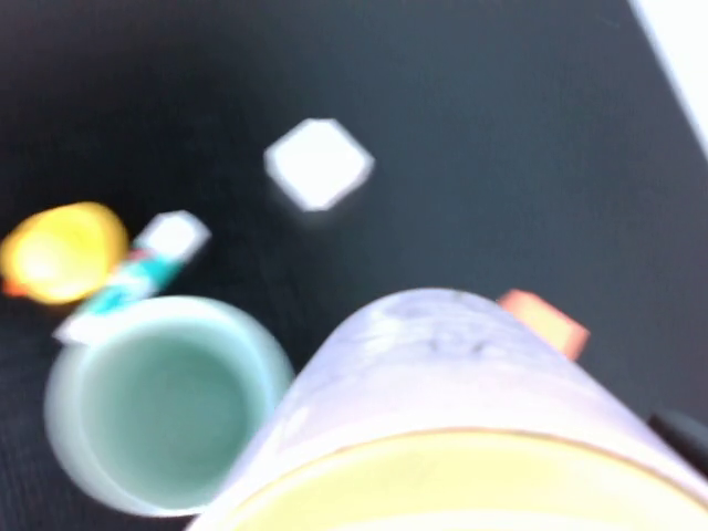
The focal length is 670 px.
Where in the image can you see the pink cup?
[443, 355]

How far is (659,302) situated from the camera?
430mm

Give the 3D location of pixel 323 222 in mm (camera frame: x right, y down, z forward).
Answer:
(-13, -31, 409)

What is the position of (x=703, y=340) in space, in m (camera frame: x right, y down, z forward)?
(0.227, 0.043, 0.429)

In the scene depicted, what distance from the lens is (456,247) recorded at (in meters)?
0.42

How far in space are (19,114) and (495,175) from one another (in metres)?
0.29

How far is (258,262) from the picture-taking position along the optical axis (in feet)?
1.30

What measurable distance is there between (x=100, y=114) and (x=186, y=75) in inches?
2.26

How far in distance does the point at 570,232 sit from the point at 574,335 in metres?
0.07

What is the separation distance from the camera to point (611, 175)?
44.6cm

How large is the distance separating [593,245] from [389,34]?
0.19m

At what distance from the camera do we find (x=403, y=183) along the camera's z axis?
42.3 centimetres

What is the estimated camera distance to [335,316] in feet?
1.30

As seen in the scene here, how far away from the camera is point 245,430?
0.37m

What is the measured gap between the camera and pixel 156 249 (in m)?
0.39
